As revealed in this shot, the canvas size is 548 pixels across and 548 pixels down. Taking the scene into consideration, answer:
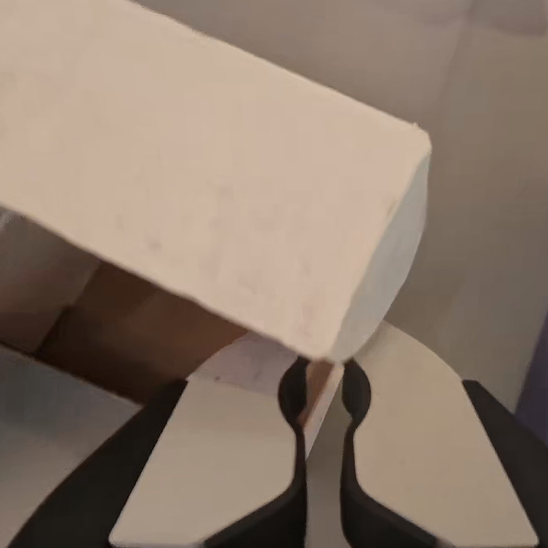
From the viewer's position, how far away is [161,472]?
72mm

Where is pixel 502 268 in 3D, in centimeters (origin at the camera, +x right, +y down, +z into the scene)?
(13.4, -0.2, 23.7)

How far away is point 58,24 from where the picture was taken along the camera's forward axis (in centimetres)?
10.2

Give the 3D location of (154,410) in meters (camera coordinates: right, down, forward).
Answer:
(-0.024, 0.029, 0.087)

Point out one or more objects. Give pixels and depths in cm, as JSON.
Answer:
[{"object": "lid", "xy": [106, 142], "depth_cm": 9.1}]

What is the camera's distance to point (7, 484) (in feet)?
0.662

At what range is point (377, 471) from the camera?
67mm

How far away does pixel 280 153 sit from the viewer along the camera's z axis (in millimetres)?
88

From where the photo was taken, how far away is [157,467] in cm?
7.3

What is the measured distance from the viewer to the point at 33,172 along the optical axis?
0.091 metres

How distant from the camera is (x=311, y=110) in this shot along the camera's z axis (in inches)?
3.56
